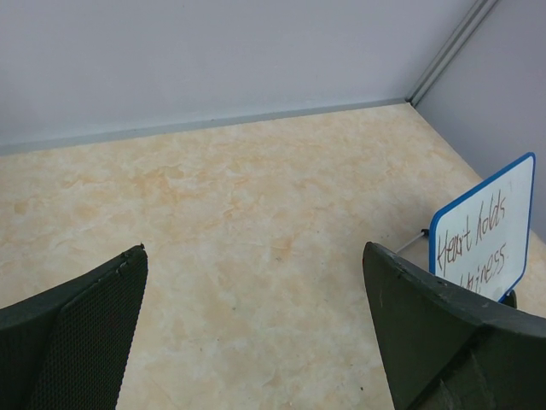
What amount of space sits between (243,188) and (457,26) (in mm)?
628

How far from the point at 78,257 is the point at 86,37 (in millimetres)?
267

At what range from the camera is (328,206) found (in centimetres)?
60.9

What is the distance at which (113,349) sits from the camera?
110 mm

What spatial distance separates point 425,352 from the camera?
9.5 cm

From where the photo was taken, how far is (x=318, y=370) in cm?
43.8

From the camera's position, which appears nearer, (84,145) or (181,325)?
(181,325)

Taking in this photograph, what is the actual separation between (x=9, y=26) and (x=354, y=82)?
0.624 meters

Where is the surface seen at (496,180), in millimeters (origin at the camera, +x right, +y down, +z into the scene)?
(287, -31, 485)

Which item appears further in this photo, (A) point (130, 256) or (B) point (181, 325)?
(B) point (181, 325)

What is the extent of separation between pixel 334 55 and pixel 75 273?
573mm

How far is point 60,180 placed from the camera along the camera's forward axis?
1.553ft

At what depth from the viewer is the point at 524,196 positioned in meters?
0.565

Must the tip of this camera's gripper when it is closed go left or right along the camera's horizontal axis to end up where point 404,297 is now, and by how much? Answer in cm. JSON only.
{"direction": "right", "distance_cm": 4.5}

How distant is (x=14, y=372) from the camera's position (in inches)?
2.55

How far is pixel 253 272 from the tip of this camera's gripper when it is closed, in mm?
348

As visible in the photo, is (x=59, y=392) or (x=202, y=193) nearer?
(x=59, y=392)

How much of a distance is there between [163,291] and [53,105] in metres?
0.296

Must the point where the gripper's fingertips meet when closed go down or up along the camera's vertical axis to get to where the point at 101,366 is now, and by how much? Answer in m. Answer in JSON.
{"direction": "down", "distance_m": 0.027}

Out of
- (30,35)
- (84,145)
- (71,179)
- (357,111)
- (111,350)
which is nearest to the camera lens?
(111,350)

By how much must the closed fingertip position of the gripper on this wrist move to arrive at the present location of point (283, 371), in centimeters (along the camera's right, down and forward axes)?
(1.9, 17.3, 27.4)

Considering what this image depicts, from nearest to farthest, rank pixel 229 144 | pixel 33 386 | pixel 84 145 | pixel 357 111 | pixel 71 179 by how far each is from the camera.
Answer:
pixel 33 386 → pixel 71 179 → pixel 84 145 → pixel 229 144 → pixel 357 111

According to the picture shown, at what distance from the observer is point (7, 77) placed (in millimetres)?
423

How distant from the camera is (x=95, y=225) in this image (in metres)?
0.452

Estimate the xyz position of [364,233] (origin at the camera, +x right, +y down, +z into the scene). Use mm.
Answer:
(146, 46, 600)

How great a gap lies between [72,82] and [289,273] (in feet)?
1.269

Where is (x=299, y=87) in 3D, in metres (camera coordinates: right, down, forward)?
(0.049, -0.228, 0.718)
